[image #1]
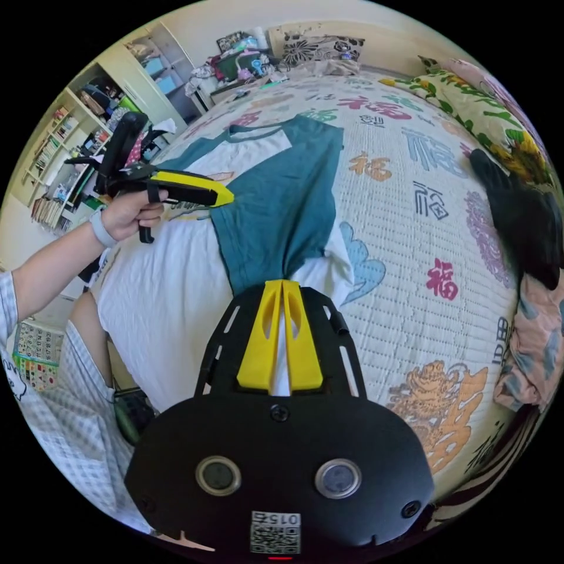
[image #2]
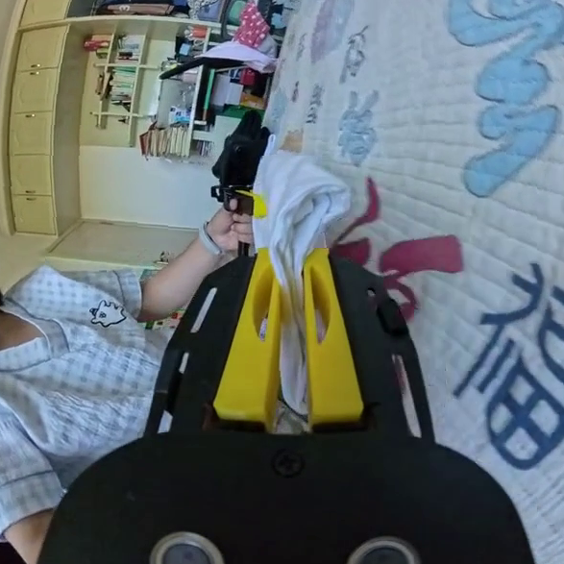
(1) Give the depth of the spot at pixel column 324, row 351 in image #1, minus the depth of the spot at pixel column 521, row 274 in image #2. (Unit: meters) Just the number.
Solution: -0.029
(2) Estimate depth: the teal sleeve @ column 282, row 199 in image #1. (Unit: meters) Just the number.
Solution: 0.205
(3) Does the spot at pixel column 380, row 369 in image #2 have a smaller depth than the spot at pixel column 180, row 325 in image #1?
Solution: Yes
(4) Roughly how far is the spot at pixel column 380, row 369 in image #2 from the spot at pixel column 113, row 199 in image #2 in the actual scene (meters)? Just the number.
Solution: 3.428
